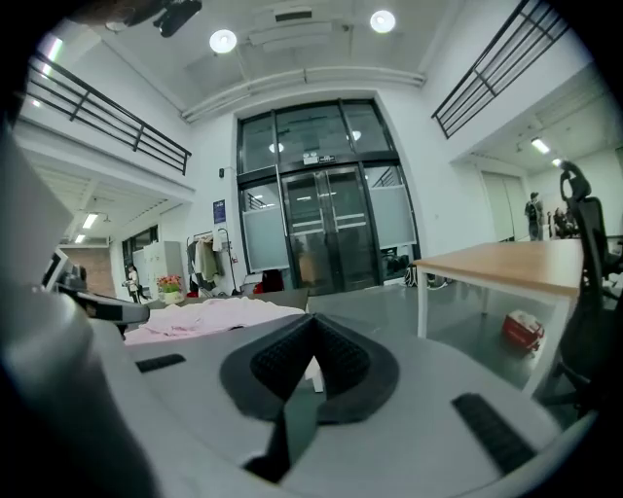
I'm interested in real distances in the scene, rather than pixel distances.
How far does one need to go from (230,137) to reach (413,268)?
4.491 m

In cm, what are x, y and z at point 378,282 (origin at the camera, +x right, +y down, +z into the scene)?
(123.0, 77.0, 263.9)

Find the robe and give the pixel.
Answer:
(209, 316)

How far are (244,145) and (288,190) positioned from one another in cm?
173.3

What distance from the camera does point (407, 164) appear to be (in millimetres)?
2397

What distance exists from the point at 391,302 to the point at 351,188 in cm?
211.8

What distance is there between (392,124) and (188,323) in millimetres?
4006

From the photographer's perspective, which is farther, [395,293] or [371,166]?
[371,166]

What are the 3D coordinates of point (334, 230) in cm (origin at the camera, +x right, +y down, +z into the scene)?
(37.5, -23.5, 269.8)

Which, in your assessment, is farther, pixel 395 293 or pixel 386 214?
pixel 386 214

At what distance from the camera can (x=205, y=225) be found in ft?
8.364

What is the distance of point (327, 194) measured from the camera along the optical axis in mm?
2710

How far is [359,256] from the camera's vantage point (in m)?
2.669

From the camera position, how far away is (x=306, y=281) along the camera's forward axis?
2.726 meters

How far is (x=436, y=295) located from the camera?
1.695 m

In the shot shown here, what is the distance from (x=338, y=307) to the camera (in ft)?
6.852

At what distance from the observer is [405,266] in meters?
2.724
